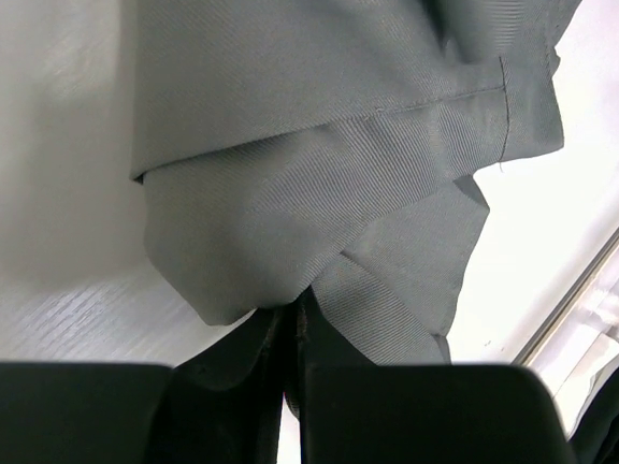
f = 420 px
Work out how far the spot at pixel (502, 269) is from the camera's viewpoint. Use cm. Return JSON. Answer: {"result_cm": 31.5}
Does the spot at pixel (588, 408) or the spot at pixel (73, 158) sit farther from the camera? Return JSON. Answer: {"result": "spot at pixel (588, 408)"}
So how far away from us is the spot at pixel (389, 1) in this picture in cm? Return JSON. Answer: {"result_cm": 12.4}
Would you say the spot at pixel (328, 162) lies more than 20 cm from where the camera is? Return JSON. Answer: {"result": false}
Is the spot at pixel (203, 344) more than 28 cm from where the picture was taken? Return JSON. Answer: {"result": false}
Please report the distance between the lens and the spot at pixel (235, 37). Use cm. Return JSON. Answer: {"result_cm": 11.1}
